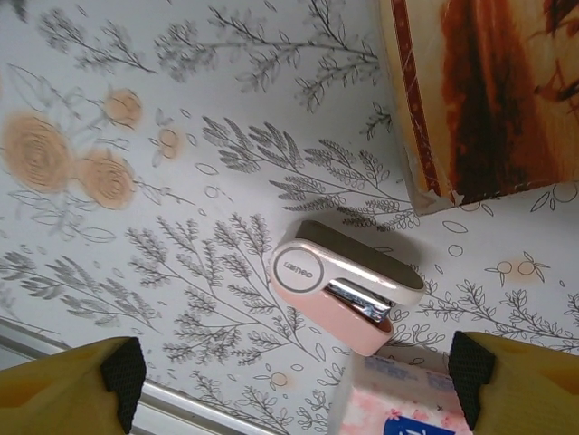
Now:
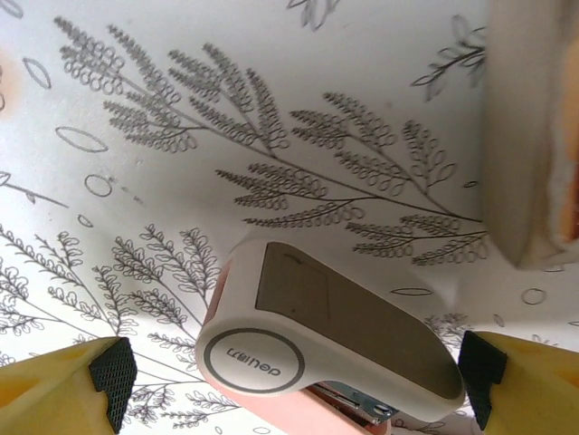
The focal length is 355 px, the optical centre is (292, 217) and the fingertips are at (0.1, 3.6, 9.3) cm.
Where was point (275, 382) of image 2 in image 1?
[310, 283]
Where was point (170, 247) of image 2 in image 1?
[244, 226]
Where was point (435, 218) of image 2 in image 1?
[385, 201]
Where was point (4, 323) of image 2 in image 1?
[149, 280]
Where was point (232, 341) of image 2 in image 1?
[286, 256]
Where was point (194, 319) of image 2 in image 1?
[255, 273]
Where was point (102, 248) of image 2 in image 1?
[209, 228]
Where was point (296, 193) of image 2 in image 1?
[309, 191]
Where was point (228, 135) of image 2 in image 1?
[275, 162]
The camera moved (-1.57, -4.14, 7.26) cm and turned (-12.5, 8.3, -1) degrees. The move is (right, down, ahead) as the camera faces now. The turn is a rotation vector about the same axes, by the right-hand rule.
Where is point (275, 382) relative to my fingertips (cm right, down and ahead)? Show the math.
In image 1: (310, 283)
Lens distortion: small
Without the rotation = (310, 283) rotated by (12.5, -8.3, 1) degrees = (258, 205)
Parallax in y = 205 - 382 = -177 px
Pixels from centre = 205 - 217 = -12 px
Depth = (focal length · move down - pixels from centre · move ahead) / parallax = (355 · (-4.14) - (-12) · 7.26) / (-177) = (-1469.7 - (-87.12)) / (-177) = -1382.58 / (-177) = 7.8 cm
Right of the camera = (x - centre x) · depth / focal length = (275 - 292) · 7.8 / 355 = -0.4 cm
Down from the camera = (y - centre y) · depth / focal length = (382 - 217) · 7.8 / 355 = 3.6 cm
From the fingertips = (right, down, depth) - fingertips = (-0.4, 3.6, 7.8) - (0.1, 3.6, 9.3) = (-0.5, 0.0, -1.5) cm
Would the fingertips close on that exact spot? yes
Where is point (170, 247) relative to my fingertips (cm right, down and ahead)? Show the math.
In image 1: (244, 226)
Lens distortion: small
Without the rotation = (244, 226) rotated by (12.5, -8.3, 1) degrees = (189, 145)
Parallax in y = 145 - 247 = -102 px
Pixels from centre = 145 - 217 = -72 px
Depth = (focal length · move down - pixels from centre · move ahead) / parallax = (355 · (-4.14) - (-72) · 7.26) / (-102) = (-1469.7 - (-522.72)) / (-102) = -946.98 / (-102) = 9.3 cm
Right of the camera = (x - centre x) · depth / focal length = (170 - 292) · 9.3 / 355 = -3.2 cm
Down from the camera = (y - centre y) · depth / focal length = (247 - 217) · 9.3 / 355 = 0.8 cm
From the fingertips = (right, down, depth) - fingertips = (-3.2, 0.8, 9.3) - (0.1, 3.6, 9.3) = (-3.3, -2.8, 0.0) cm
Would the fingertips close on that exact spot? no
